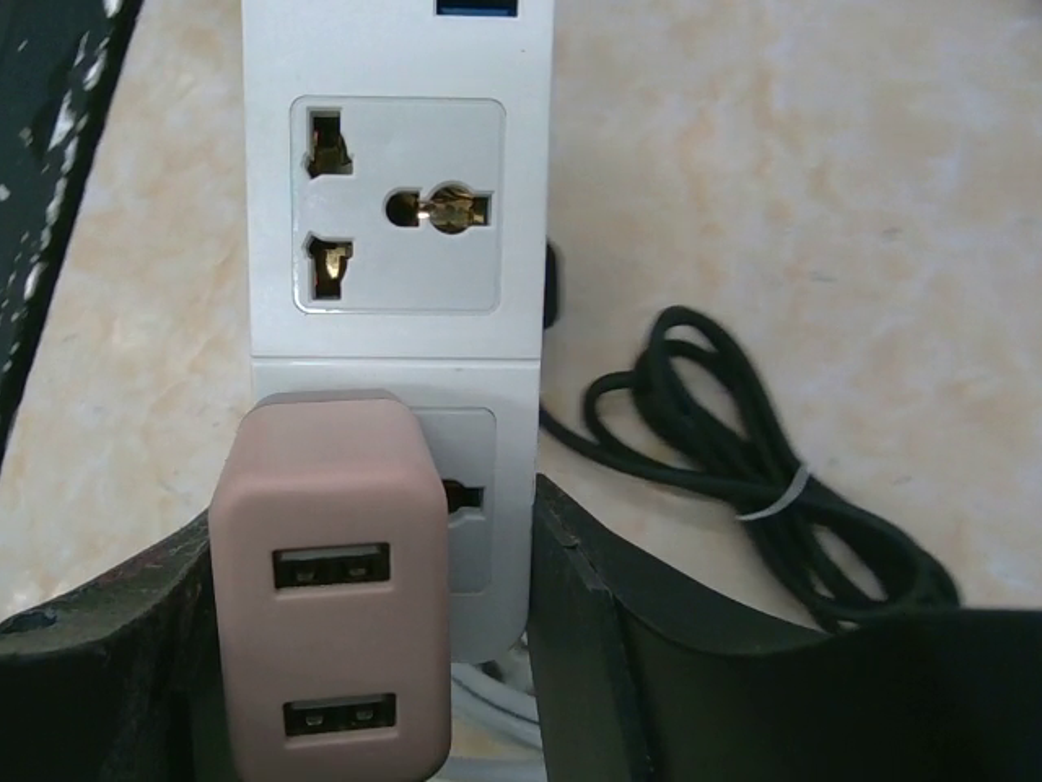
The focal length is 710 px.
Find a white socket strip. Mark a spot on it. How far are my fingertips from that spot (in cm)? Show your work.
Where the fingertips would meet: pixel (405, 493), depth ≈ 14.9 cm
White socket strip: pixel (396, 85), depth ≈ 10.6 cm
Forward = object depth - fingertip depth = 10.6 - 14.9 = -4.3 cm
Right of the fingertips ≈ 0.0 cm
Down from the fingertips ≈ -6.7 cm
Total distance = √(forward² + right² + down²) = √((-4.3)² + 0.0² + (-6.7)²) = 8.0 cm
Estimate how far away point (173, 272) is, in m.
0.29
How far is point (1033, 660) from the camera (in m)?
0.03
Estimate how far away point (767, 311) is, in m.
0.30
